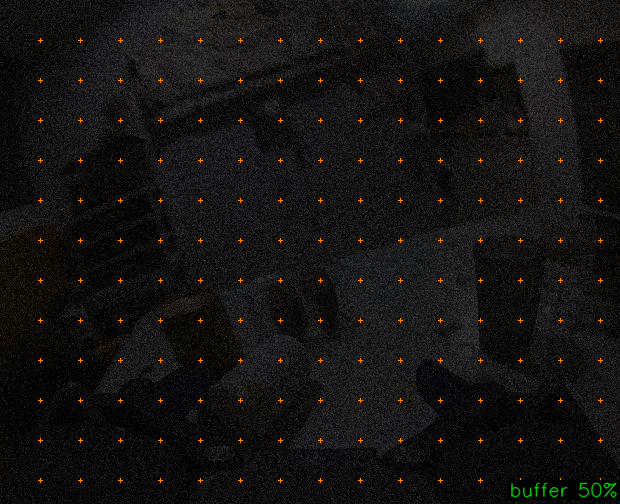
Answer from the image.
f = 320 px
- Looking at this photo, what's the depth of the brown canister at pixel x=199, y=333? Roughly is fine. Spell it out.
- Eleven inches.
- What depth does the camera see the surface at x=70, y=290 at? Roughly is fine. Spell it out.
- Forty inches.
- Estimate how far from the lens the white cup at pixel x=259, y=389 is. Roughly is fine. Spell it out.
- Nine inches.
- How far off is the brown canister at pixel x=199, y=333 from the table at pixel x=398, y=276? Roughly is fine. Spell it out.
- Fourteen inches.
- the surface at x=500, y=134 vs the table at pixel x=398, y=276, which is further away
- The surface at x=500, y=134.
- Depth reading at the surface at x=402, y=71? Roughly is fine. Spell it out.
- Forty-five inches.
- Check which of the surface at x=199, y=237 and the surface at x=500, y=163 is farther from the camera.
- The surface at x=500, y=163.
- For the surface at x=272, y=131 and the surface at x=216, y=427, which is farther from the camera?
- The surface at x=272, y=131.
